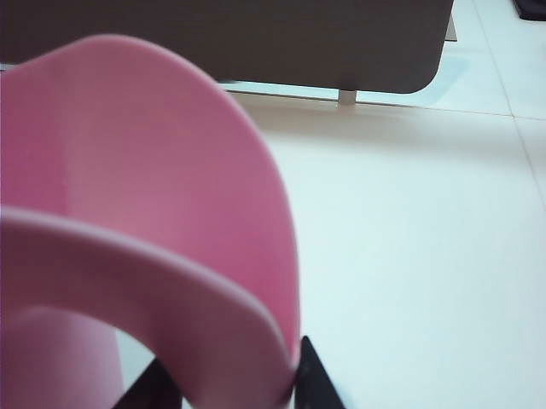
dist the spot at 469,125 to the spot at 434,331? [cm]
About 29.9 cm
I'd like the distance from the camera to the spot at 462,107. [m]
About 0.501 m
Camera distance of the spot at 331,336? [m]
About 0.261 m
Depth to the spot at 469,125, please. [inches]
About 18.4 in
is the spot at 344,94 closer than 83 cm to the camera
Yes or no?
Yes
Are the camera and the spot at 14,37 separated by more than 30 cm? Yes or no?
Yes
